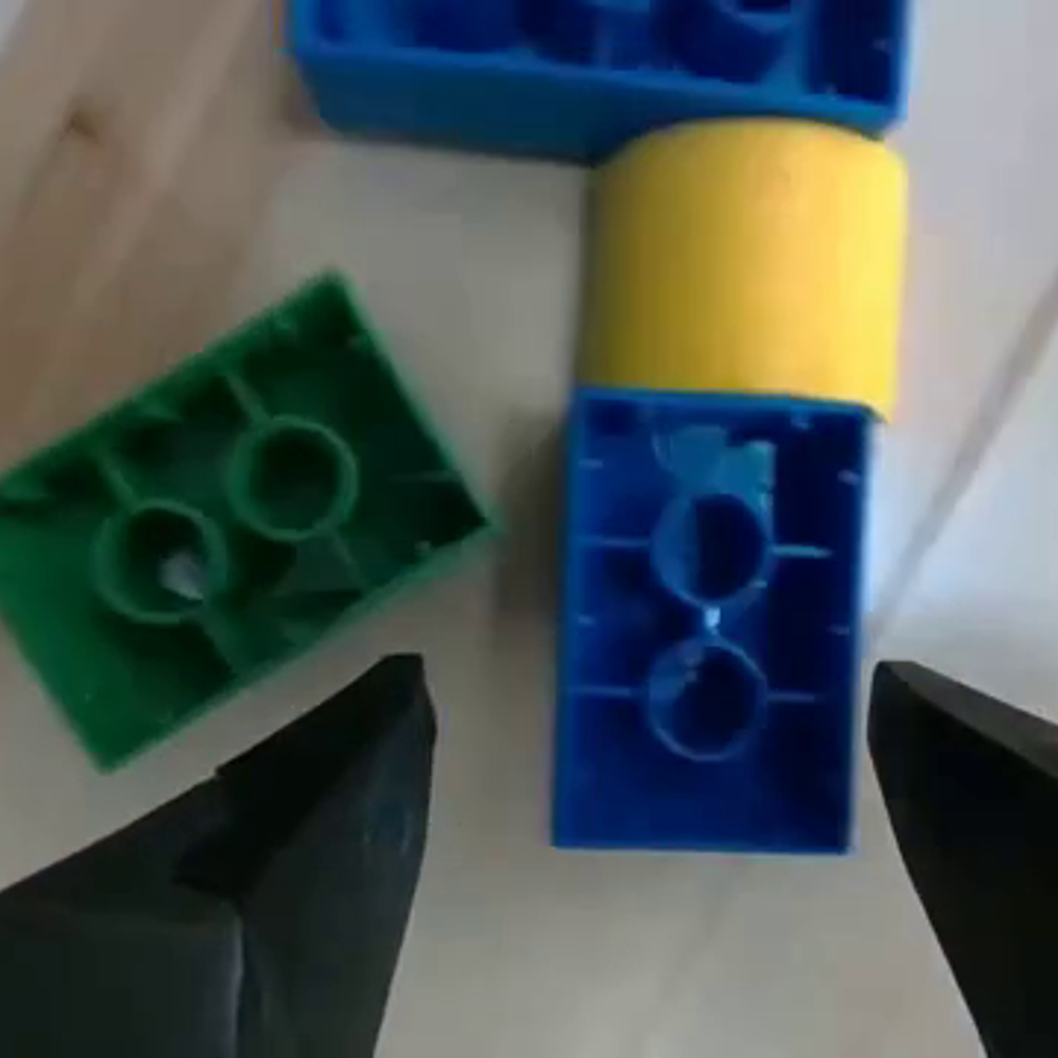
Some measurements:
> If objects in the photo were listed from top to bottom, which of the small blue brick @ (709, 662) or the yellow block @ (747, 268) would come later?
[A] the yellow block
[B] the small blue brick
[B] the small blue brick
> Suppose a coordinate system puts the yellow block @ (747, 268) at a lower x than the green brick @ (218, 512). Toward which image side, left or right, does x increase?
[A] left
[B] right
[A] left
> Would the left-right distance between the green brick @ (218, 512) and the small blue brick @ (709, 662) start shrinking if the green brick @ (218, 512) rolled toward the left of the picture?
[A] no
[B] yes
[A] no
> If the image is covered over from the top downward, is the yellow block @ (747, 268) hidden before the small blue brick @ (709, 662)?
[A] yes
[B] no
[A] yes
